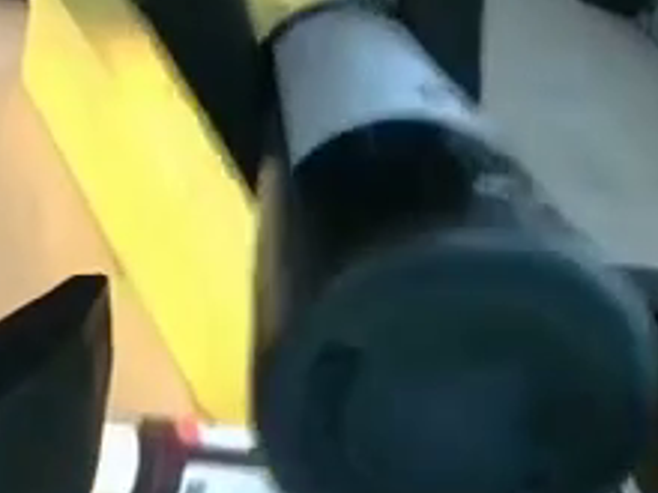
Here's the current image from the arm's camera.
Query: How far into the scene is pixel (67, 243), counting from the camera? Roughly is fine. Write numbers in words.
Result: forty-five centimetres
Query: Are the camera and pixel (444, 192) separated by more than 5.5 centimetres?
Result: yes
Query: Tell me if pixel (578, 354) is farther away than pixel (127, 22).
Result: no
Query: How far is it from pixel (489, 222) over to pixel (515, 46)? Roughly is fine. Write numbers in words.
Result: three hundred one centimetres
Query: Tell me which of pixel (656, 309) and pixel (515, 46) is more distant from the lens.
Result: pixel (515, 46)
Query: Estimate the distance between the camera and pixel (489, 222). Roughly is fine. Write numbers in words.
Result: eight centimetres
